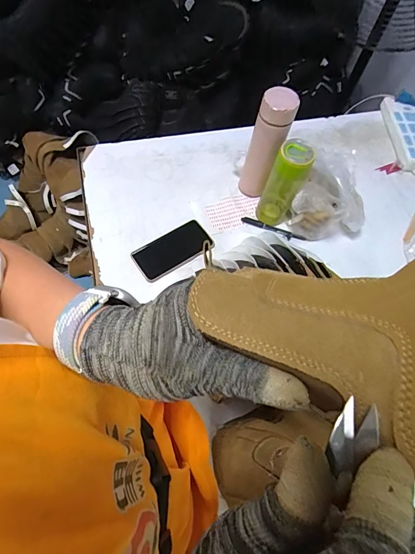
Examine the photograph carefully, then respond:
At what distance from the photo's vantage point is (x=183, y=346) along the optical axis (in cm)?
18.5

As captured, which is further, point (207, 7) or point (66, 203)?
point (207, 7)

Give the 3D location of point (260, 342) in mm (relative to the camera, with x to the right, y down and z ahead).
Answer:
(24, 30, 167)

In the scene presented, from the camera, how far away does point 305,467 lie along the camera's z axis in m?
0.139

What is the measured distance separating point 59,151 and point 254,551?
1.525 m

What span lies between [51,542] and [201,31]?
1.836 metres

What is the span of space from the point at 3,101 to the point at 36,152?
10.20 inches

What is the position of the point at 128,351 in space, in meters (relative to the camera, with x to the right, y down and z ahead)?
(-0.045, 0.042, 0.196)

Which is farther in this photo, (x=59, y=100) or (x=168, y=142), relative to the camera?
(x=59, y=100)

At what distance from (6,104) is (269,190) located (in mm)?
1319

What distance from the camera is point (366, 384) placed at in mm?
147

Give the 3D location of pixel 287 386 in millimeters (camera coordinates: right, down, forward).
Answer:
(37, 52, 171)

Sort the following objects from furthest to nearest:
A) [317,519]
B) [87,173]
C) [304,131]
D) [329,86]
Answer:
[329,86], [304,131], [87,173], [317,519]

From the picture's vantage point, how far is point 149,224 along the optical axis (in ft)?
2.522

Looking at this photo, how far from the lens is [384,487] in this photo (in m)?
0.130

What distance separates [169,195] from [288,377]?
69.4 cm

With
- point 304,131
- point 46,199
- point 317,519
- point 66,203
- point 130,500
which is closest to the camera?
point 317,519

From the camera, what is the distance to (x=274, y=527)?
14.4cm

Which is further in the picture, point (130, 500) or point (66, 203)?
point (66, 203)

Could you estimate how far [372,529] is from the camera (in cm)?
11.9

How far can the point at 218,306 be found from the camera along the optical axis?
0.180 m

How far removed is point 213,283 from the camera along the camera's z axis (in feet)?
0.618

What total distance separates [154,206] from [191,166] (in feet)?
0.510
